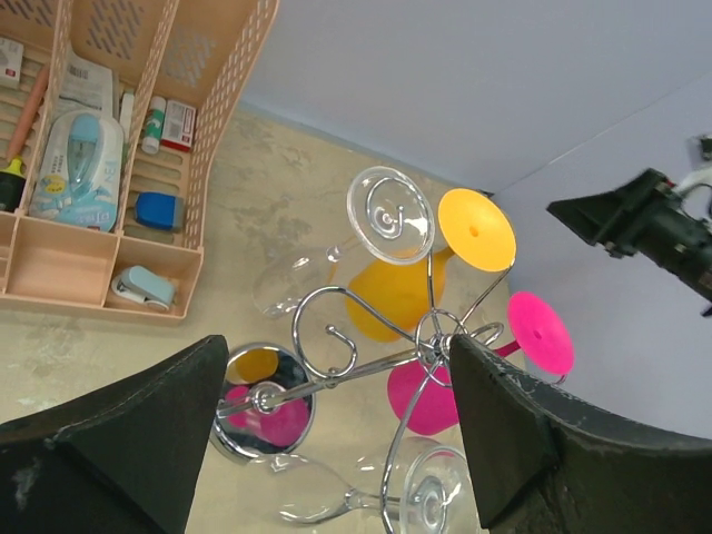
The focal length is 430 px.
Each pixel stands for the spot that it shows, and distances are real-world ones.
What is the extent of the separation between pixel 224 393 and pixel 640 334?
2.406 feet

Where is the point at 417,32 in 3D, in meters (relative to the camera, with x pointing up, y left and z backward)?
(0.349, -0.082, -0.630)

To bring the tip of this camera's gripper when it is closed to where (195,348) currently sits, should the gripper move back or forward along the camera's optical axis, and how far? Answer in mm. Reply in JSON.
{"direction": "back", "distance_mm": 24}

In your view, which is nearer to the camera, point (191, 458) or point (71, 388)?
point (191, 458)

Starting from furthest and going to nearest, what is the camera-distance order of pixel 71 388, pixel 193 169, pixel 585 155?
1. pixel 585 155
2. pixel 193 169
3. pixel 71 388

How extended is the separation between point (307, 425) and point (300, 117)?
0.522m

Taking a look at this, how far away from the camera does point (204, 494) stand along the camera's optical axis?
471mm

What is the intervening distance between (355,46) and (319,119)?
172 mm

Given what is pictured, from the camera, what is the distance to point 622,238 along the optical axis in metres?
0.484

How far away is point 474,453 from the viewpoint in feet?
0.382

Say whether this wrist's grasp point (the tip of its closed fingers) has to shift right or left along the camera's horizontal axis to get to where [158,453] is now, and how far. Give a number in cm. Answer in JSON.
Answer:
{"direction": "left", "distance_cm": 3.7}

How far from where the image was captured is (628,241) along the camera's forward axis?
48.1 cm

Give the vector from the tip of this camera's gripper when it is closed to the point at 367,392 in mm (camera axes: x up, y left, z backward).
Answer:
(-156, -17, -499)

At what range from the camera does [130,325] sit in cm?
48.3

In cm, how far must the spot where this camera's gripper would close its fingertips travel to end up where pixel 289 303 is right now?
28.4

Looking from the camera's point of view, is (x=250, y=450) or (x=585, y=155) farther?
(x=585, y=155)

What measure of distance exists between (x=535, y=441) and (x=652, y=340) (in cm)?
85.9

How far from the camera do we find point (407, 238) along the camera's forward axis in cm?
29.4

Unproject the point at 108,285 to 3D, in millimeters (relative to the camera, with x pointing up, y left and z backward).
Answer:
(-15, 255, -432)

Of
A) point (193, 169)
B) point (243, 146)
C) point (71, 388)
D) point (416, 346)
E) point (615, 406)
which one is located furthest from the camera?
point (615, 406)

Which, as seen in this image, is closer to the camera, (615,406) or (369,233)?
(369,233)

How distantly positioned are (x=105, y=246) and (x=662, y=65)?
90.2 cm

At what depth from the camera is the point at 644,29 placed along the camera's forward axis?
0.666 meters

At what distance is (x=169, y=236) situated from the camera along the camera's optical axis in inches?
21.18

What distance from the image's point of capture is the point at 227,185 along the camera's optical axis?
2.047 feet

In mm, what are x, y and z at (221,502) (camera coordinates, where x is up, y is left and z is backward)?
(-258, 156, -478)

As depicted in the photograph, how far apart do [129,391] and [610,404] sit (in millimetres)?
918
